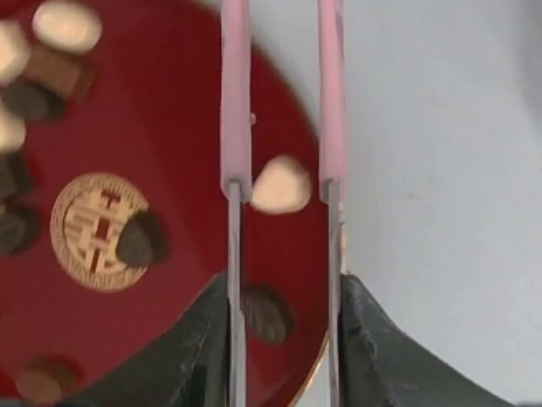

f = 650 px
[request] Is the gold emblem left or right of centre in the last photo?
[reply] left
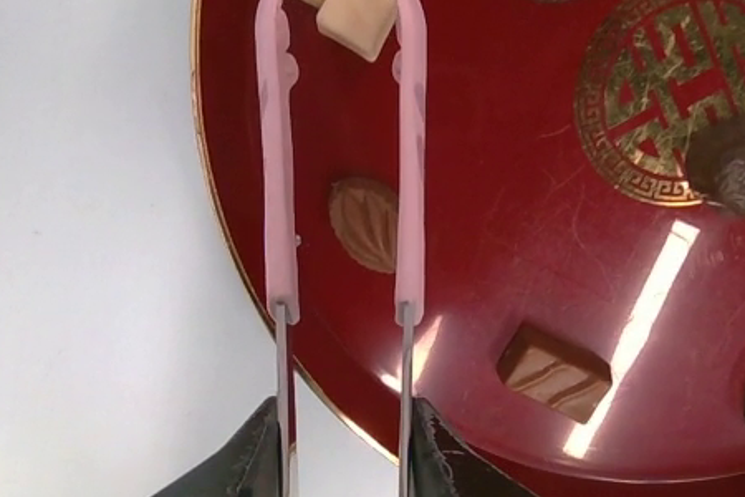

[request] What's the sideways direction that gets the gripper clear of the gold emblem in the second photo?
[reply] left
